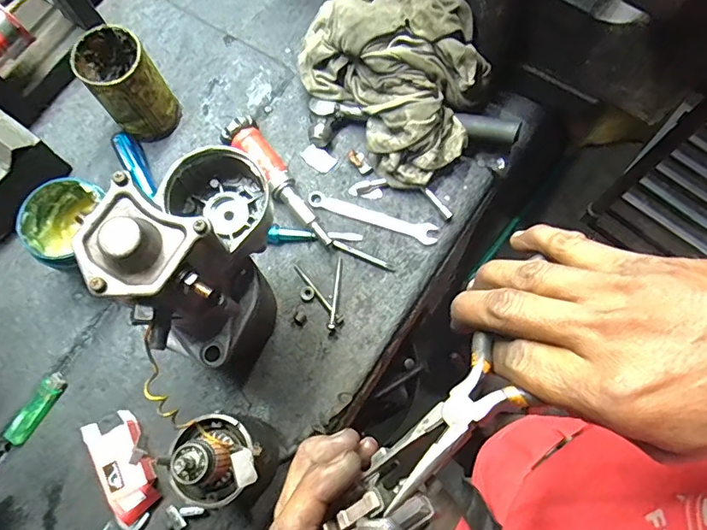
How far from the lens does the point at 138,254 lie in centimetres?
29.1

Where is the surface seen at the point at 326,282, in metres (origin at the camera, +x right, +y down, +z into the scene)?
(-0.032, 0.020, 0.569)

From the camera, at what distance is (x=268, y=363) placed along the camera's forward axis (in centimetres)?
55.0

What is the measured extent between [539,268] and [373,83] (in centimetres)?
37.9

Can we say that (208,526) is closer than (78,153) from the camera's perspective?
Yes

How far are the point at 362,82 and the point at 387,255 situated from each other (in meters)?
0.20

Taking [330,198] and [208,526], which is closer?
[208,526]

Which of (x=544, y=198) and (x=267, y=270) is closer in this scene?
(x=267, y=270)

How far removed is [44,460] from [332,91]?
20.57 inches

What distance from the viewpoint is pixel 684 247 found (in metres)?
1.31

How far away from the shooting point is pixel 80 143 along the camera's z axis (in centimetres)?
62.0

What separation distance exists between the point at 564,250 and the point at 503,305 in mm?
48

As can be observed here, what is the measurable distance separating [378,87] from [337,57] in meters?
0.07

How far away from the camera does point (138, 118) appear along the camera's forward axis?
576 mm

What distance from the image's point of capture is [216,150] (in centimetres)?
37.7

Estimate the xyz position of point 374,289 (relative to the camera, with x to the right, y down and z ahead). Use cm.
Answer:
(2.4, 2.8, 56.5)

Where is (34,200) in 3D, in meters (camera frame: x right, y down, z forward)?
(-0.322, -0.065, 0.493)

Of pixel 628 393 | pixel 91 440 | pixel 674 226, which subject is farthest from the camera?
pixel 674 226

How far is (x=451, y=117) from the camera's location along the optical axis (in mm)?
559

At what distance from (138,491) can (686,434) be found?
482 millimetres

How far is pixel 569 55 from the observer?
52.9cm

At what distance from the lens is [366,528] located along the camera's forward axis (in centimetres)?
21.6

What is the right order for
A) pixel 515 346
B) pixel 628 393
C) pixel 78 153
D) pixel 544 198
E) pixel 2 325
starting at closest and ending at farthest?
pixel 628 393, pixel 515 346, pixel 2 325, pixel 78 153, pixel 544 198
